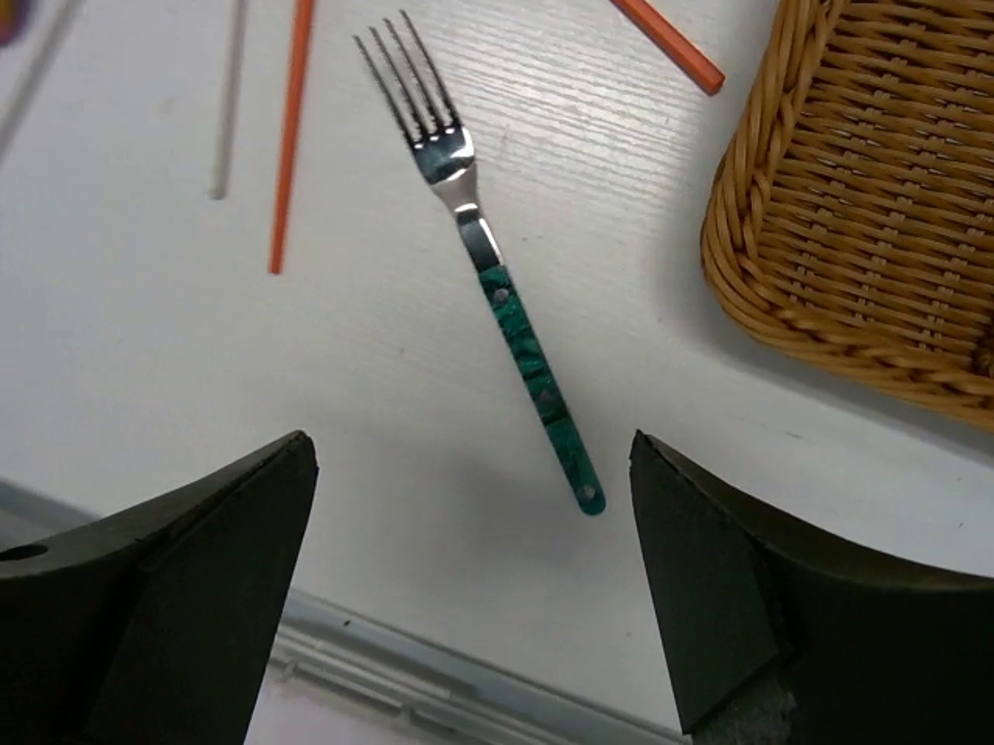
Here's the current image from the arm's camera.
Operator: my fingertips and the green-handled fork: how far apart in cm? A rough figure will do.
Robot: ~16 cm
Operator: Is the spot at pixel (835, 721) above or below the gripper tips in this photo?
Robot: below
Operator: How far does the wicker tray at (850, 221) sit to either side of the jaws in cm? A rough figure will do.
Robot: 14 cm to the right
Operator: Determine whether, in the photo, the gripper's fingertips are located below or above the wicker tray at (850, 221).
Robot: below
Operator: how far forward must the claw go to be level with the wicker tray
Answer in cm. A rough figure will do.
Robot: ~11 cm
